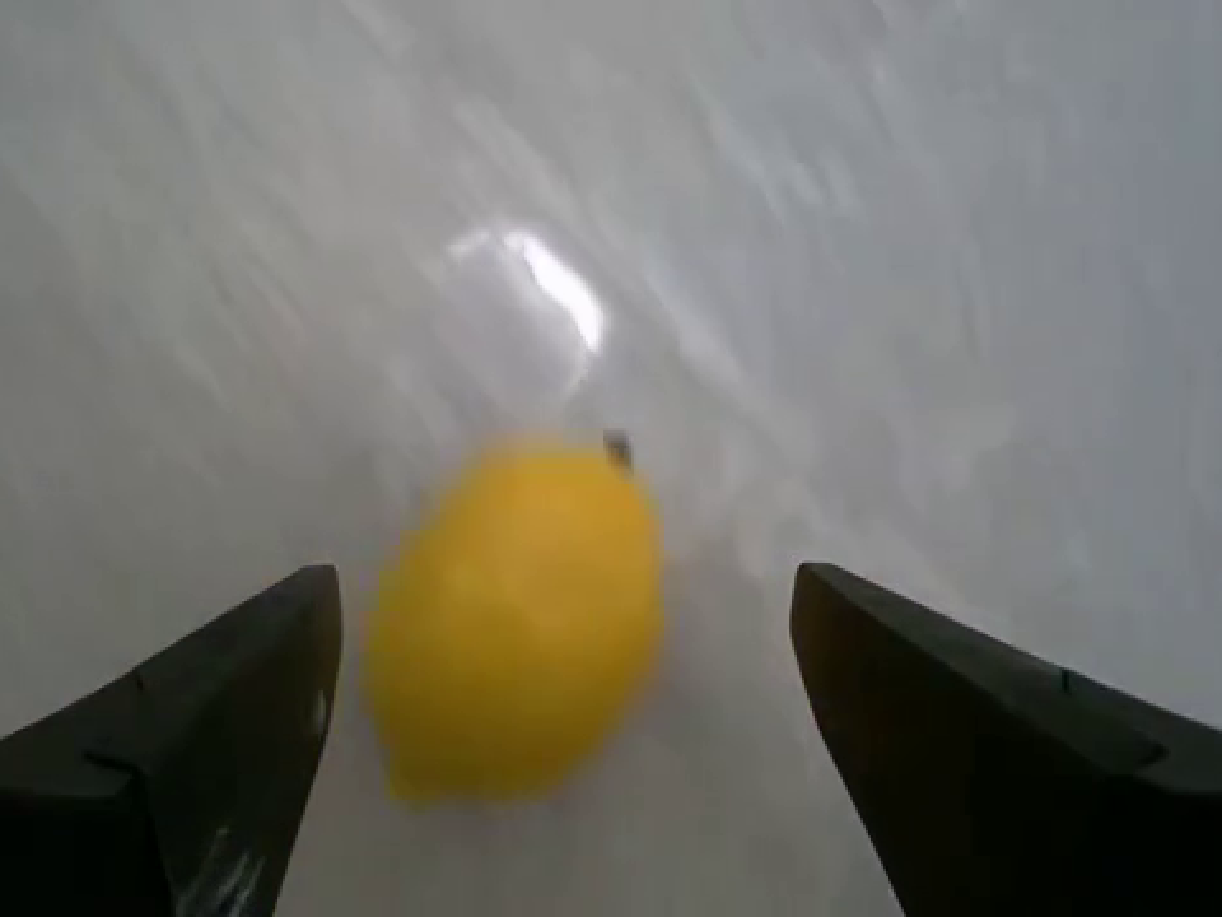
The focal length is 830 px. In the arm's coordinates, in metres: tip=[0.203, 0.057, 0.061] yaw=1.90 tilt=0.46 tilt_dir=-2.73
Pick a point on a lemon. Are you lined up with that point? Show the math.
Lemon: pixel (512, 615)
Spot straight below the gripper: (561, 589)
Offset right in the image ≈ -0.008 m
Offset up in the image ≈ -0.005 m
Image right, in the arm's axes = (cos(yaw), sin(yaw)) = (cos(1.90), sin(1.90)) = (-0.323, 0.946)
Image up, in the arm's axes = (-sin(yaw), cos(yaw)) = (-0.946, -0.323)
Move = offset right × image right + offset up × image up = -0.008 × (-0.323, 0.946) + (-0.005) × (-0.946, -0.323) = (0.007, -0.006) m
New position = tip + move = (0.203, 0.057) + (0.007, -0.006) = (0.210, 0.051) m
Length of the move = √(0.007² + (-0.006)²) = 0.009 m
Lined up (within 0.02 m)? 0.009 < 0.02, so yes
